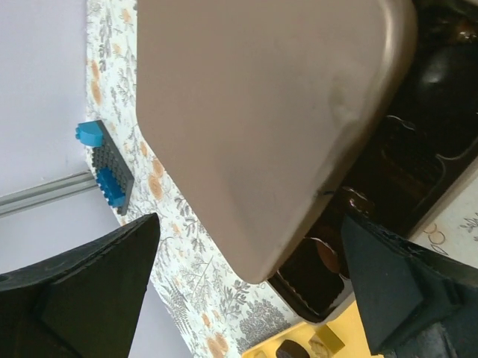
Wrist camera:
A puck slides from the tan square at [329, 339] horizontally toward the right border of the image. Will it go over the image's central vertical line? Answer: no
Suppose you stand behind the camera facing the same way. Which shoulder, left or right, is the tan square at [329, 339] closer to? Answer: right
